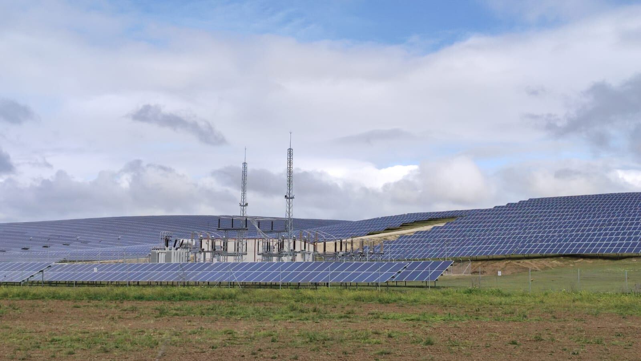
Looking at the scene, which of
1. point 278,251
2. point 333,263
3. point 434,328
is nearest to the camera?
point 434,328

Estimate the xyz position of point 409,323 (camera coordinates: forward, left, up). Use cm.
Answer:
(2762, -385, -618)

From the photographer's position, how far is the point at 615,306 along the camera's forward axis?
111 ft

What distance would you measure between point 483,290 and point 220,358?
27233mm

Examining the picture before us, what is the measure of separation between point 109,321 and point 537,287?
33.1 meters

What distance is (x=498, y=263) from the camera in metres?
68.6

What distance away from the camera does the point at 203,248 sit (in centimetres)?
7381

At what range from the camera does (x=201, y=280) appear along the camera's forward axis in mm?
51594

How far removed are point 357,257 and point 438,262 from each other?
22415mm

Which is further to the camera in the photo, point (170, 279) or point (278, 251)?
point (278, 251)

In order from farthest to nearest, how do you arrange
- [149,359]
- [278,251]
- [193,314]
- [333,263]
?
[278,251], [333,263], [193,314], [149,359]

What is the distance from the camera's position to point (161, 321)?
2934 centimetres

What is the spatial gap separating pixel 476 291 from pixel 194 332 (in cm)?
2306

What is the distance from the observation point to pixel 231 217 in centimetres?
6512

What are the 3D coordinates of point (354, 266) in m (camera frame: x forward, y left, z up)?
(51.22, -2.74, -6.87)

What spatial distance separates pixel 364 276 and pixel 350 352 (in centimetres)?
2812

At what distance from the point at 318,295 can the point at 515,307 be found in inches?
494

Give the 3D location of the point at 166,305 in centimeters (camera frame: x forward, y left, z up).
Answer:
(3700, 888, -721)

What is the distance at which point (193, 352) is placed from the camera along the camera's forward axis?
2047 centimetres

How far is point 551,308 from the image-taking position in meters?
33.2

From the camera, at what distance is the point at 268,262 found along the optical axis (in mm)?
53906

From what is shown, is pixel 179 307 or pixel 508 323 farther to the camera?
pixel 179 307

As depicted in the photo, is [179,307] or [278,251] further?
[278,251]
